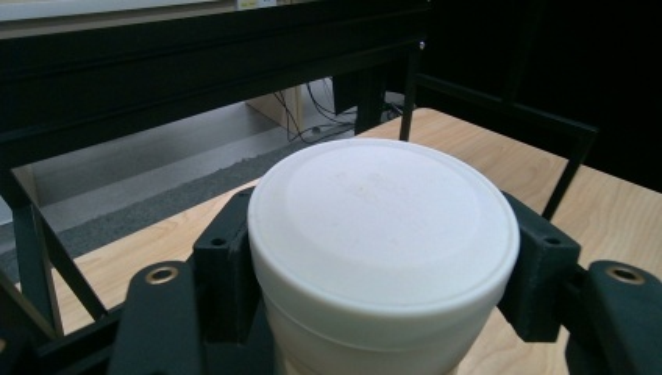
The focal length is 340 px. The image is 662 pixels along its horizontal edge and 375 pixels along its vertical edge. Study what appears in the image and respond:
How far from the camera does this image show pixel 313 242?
6.6cm

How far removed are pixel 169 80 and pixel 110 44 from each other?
0.112 feet

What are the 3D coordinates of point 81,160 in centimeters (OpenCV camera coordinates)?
(-132.3, -14.9, 178.6)

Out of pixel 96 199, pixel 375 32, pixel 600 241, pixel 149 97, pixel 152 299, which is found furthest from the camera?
pixel 96 199

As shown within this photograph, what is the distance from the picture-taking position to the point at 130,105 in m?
0.195

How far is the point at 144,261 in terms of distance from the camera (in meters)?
0.348

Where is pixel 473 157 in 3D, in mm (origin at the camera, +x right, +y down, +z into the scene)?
(215, -47, 510)

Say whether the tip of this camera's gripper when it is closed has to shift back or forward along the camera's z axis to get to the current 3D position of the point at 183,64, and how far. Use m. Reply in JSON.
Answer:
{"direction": "forward", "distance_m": 0.090}

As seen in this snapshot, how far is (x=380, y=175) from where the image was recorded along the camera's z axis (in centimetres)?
8.3

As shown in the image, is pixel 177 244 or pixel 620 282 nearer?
pixel 620 282

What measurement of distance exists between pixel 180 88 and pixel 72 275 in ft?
0.642

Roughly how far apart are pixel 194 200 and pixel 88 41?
4.714 feet

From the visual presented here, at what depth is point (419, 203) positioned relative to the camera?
0.075 meters

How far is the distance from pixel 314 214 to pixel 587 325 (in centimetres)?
5.6

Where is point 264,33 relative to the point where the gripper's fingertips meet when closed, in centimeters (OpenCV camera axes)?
(-5.5, -11.2, 11.5)

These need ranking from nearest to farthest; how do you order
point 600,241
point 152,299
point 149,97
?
point 152,299, point 149,97, point 600,241

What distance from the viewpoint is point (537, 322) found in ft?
0.238

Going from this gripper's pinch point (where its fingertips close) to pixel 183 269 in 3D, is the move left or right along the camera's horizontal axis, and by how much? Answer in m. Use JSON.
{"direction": "left", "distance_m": 0.040}

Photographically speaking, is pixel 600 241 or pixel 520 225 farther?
pixel 600 241

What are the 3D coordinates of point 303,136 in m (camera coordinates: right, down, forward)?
(-0.158, -0.294, 1.945)

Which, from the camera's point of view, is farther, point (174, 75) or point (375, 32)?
point (375, 32)

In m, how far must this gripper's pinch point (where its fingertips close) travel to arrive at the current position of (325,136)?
1.840

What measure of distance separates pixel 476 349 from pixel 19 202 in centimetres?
35.5

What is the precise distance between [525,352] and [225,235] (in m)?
0.294

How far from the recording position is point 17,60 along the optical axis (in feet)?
0.518

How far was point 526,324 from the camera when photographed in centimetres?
7.3

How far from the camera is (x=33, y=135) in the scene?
0.574 feet
